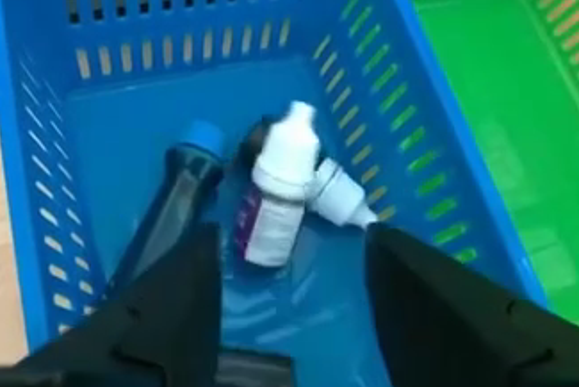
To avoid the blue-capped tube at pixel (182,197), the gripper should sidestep right.
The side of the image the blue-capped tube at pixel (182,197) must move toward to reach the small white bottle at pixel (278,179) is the right.
